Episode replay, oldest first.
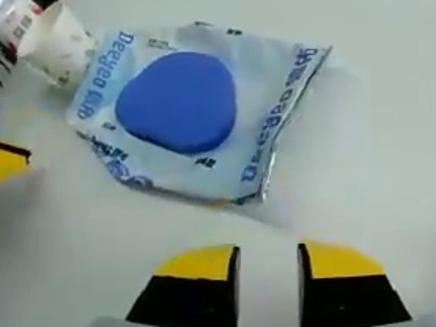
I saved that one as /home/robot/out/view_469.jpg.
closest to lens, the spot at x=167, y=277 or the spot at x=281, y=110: the spot at x=167, y=277
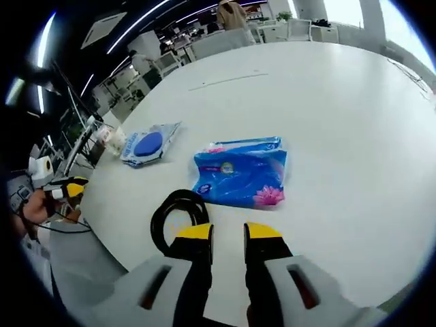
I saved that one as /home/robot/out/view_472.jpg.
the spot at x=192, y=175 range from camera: 240 mm
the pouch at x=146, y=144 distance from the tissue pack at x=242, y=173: 277 mm
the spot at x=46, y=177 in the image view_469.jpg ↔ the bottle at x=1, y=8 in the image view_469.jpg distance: 172 mm
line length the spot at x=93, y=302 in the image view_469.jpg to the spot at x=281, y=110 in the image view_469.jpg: 180 mm
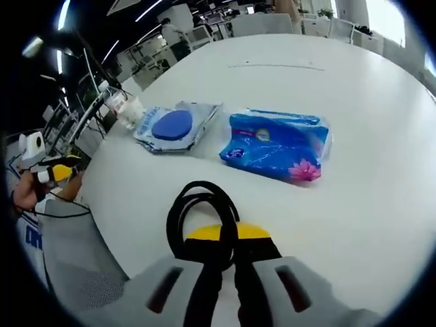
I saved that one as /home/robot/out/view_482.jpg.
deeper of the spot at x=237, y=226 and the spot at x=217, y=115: the spot at x=217, y=115
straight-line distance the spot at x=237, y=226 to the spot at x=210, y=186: 66 mm
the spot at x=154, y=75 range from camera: 3599 mm
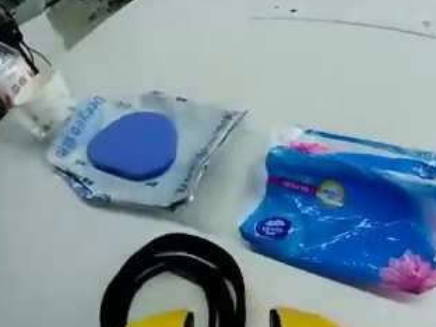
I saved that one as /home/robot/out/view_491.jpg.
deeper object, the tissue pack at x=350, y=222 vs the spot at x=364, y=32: the spot at x=364, y=32
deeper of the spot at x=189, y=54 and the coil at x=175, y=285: the spot at x=189, y=54
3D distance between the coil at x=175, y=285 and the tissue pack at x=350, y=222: 121 mm
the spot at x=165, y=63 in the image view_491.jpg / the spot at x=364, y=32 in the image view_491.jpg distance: 265 mm
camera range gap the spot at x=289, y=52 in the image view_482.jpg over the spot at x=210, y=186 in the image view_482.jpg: 207 mm
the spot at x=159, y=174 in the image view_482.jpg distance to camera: 225 mm
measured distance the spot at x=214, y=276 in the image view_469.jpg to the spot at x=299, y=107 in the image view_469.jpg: 136 mm
